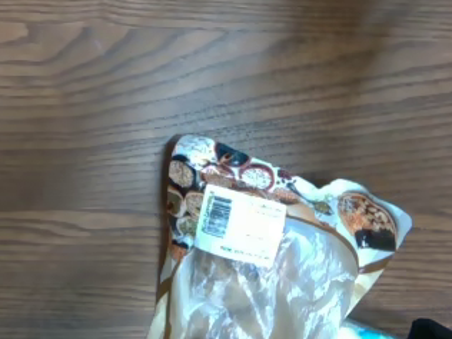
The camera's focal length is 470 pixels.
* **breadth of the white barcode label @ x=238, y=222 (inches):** 1.9
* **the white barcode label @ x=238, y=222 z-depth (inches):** 10.7
